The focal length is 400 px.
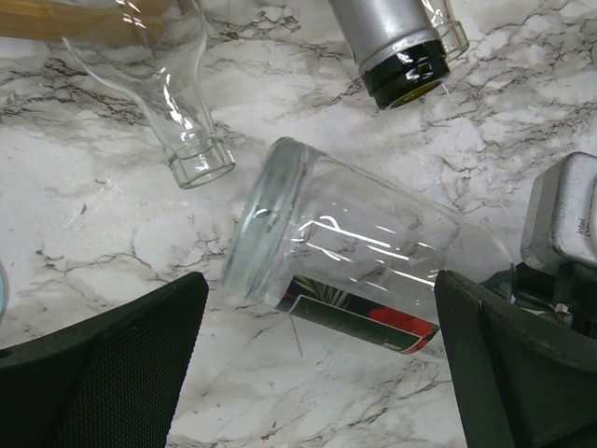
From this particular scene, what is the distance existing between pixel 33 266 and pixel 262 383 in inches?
6.28

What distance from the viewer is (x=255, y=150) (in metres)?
0.28

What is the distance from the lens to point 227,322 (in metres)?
0.27

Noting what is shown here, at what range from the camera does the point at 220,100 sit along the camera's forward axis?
0.912 ft

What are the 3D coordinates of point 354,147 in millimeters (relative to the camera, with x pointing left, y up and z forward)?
(-40, 54, 288)

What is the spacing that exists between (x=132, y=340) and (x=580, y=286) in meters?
0.14

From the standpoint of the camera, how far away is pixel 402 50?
0.12 meters

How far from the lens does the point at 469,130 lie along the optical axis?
0.30m

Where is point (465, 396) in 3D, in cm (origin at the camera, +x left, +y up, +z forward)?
(-4.9, -5.1, 11.3)

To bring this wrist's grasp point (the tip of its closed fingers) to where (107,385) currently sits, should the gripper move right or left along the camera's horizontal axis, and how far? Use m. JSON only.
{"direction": "left", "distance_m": 0.048}

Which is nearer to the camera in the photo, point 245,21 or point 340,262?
point 340,262

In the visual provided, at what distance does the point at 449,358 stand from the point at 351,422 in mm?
179

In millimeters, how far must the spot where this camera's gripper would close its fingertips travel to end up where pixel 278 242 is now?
30

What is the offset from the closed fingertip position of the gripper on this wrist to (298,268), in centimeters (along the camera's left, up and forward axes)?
(0.8, 0.2, 2.3)

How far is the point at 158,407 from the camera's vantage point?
0.371 feet

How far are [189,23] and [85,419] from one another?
0.26 meters

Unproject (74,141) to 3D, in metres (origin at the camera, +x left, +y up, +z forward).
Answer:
(0.139, 0.051, 0.266)

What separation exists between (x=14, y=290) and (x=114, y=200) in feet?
0.26

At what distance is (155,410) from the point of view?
111 mm

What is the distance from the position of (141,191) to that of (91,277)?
6.1cm

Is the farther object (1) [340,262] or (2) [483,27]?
(2) [483,27]

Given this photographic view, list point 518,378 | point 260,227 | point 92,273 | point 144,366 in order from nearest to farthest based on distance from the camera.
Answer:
point 518,378
point 144,366
point 260,227
point 92,273

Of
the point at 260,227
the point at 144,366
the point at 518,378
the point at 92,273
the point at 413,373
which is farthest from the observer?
the point at 413,373

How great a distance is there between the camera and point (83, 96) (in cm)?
26.8

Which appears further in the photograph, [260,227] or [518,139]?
[518,139]

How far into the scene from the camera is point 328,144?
0.29 m

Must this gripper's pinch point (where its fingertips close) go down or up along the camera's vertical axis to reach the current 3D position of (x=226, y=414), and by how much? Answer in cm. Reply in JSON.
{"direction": "down", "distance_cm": 10.6}
